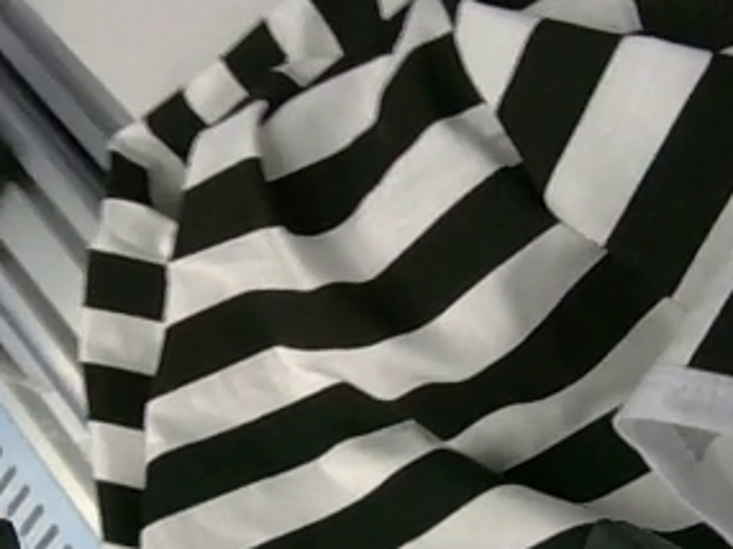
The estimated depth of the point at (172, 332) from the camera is 32.5 centimeters.
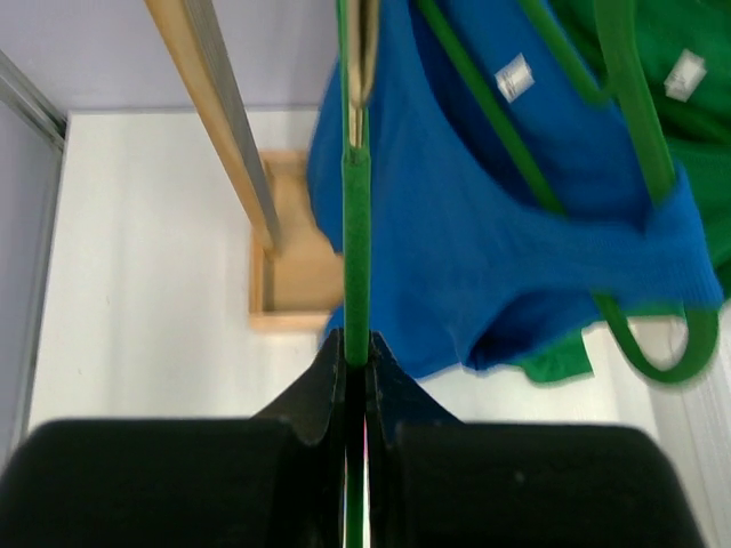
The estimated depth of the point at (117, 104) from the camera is 63.6 centimeters.
